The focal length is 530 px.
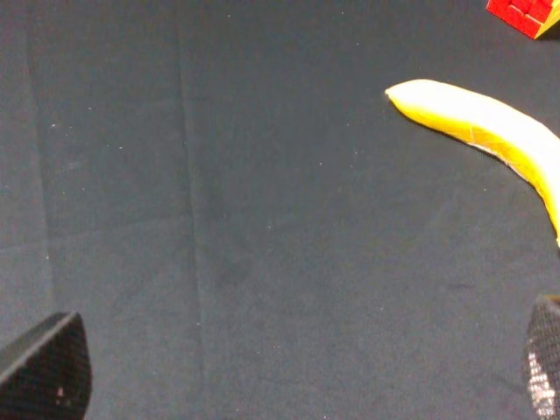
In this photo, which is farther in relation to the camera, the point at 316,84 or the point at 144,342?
the point at 316,84

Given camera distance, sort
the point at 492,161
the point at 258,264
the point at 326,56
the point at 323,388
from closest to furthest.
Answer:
the point at 323,388, the point at 258,264, the point at 492,161, the point at 326,56

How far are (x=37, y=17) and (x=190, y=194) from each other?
9.81 inches

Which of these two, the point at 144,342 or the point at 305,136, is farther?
the point at 305,136

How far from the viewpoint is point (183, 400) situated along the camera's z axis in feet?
1.083

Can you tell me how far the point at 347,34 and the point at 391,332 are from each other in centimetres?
28.0

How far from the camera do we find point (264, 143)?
1.406ft

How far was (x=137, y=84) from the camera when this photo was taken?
45.8 cm

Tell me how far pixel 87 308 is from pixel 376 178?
0.751ft

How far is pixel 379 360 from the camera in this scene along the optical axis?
0.343 m

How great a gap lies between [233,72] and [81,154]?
0.146 meters

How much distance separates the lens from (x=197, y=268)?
37.3 cm

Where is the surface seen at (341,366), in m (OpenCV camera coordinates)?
(0.039, 0.100, 0.342)

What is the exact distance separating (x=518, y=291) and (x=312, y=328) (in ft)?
0.474

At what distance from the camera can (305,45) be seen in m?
0.484

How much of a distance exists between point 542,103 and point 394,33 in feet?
0.467

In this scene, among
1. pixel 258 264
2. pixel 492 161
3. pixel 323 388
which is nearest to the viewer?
pixel 323 388

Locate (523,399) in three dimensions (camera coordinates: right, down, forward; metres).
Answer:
(0.151, 0.118, 0.335)

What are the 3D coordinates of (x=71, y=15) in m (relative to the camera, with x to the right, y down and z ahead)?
(-0.195, -0.182, 0.502)

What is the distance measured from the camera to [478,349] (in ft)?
1.143

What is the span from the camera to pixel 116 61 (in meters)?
0.472

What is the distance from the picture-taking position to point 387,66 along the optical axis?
0.472 m

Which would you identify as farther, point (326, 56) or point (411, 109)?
point (326, 56)
